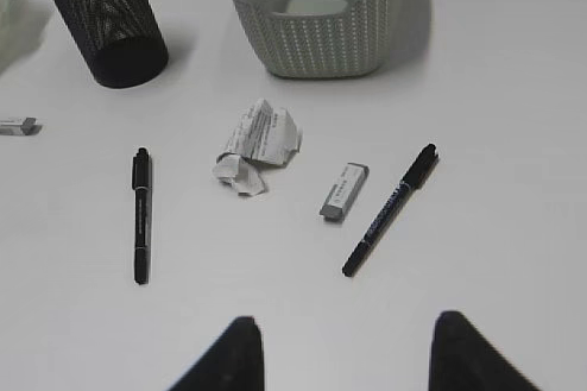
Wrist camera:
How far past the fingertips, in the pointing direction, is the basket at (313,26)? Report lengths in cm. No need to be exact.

approx. 42 cm

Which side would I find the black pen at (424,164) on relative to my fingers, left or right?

right

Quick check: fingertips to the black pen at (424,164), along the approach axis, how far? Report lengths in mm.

approx. 335 mm

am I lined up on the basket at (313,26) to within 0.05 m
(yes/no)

yes

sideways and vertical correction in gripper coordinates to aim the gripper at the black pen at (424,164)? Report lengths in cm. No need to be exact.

right by 7 cm, down by 6 cm

